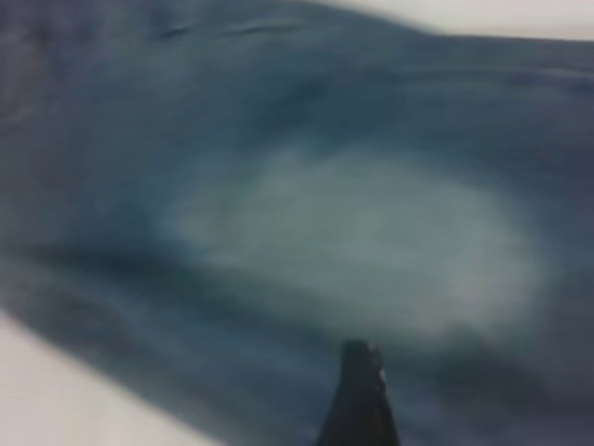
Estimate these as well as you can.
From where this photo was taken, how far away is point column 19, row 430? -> In camera coordinates, point column 19, row 430 has a depth of 12.9 inches.
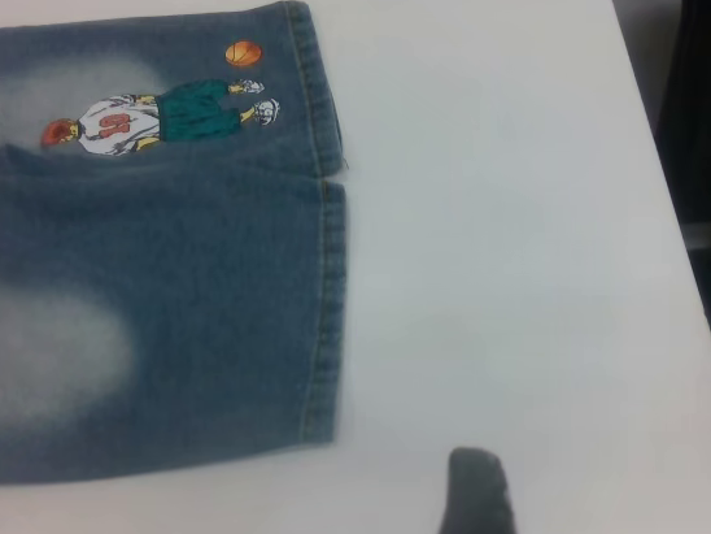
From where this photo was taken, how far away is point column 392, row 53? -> In camera coordinates, point column 392, row 53 has a depth of 24.2 inches.
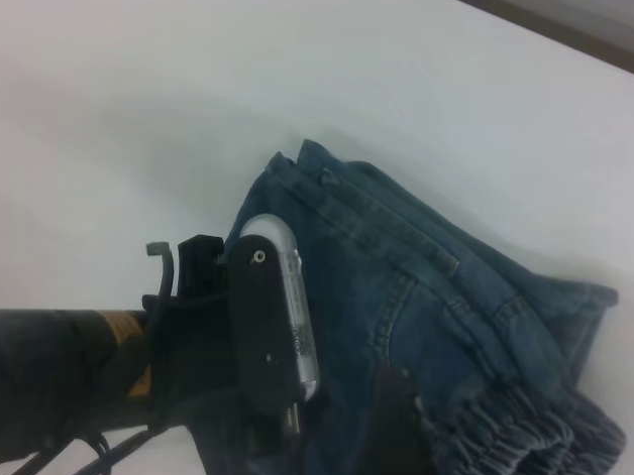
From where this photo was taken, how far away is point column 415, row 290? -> In camera coordinates, point column 415, row 290 has a depth of 16.1 inches.
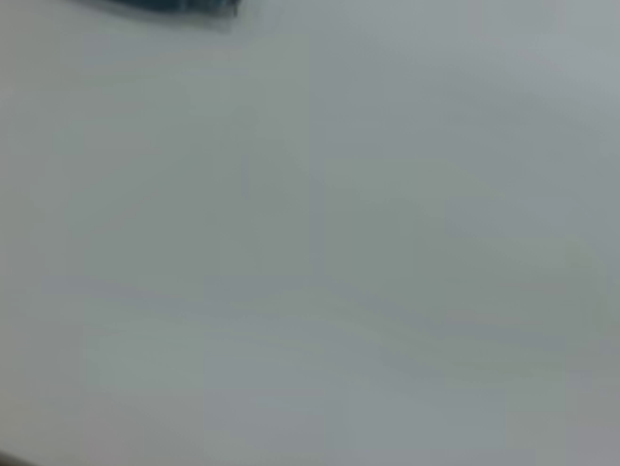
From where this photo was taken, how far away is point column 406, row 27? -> In camera coordinates, point column 406, row 27 has a depth of 18.7 inches.
